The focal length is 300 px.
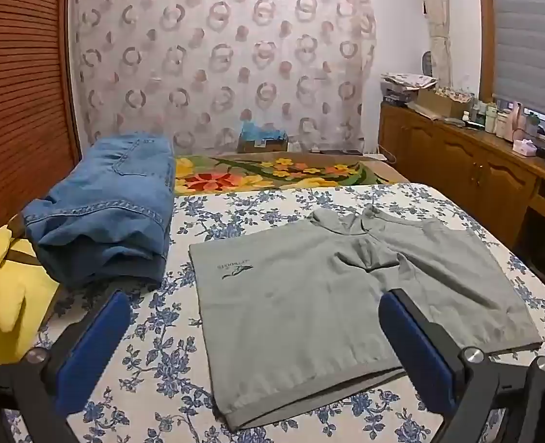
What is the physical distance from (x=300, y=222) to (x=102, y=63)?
2.09 m

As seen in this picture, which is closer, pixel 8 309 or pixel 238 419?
pixel 238 419

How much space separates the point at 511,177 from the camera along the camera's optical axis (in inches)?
43.09

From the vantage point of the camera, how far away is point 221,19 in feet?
5.64

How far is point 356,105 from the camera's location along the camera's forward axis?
2153mm

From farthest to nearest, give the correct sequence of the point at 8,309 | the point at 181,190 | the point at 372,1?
the point at 372,1, the point at 181,190, the point at 8,309

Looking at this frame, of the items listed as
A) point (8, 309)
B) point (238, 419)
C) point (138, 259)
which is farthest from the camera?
point (8, 309)

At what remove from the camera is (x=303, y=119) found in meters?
2.17

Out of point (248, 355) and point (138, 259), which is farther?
point (138, 259)

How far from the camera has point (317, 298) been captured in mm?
326

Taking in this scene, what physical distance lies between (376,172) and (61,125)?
1508 mm

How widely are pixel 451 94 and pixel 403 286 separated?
1.95 m

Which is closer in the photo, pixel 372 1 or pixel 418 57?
pixel 372 1

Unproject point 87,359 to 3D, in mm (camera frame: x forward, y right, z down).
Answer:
(70, -54, 42)

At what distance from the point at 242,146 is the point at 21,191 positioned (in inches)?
62.43

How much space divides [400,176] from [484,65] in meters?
1.15

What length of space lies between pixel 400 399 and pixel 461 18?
7.960 feet

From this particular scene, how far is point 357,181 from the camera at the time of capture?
1.33 metres

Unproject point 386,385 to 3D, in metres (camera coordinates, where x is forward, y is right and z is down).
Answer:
(0.226, 0.104, 0.149)

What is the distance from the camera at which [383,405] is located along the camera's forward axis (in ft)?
0.69

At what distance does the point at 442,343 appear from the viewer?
73 millimetres

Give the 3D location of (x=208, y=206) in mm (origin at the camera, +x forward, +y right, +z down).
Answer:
(499, -109, -24)

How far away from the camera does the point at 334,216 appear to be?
18.57 inches
